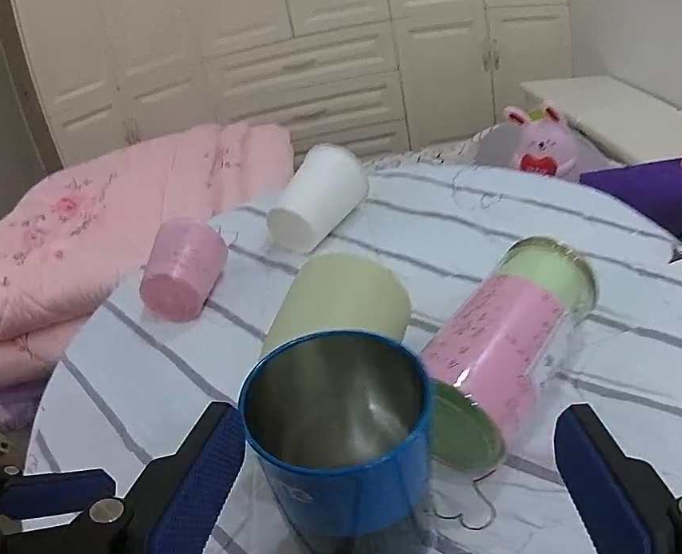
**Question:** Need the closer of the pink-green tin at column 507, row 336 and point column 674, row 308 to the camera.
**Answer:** the pink-green tin at column 507, row 336

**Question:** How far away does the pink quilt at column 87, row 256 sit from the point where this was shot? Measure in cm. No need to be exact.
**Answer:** about 91 centimeters

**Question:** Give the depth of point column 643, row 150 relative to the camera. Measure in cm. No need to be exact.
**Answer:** about 103 centimeters

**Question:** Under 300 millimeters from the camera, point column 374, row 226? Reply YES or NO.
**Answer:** NO

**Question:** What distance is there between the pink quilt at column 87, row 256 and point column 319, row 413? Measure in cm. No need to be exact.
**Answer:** about 89 centimeters

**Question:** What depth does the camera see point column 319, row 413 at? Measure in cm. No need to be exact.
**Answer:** about 19 centimeters

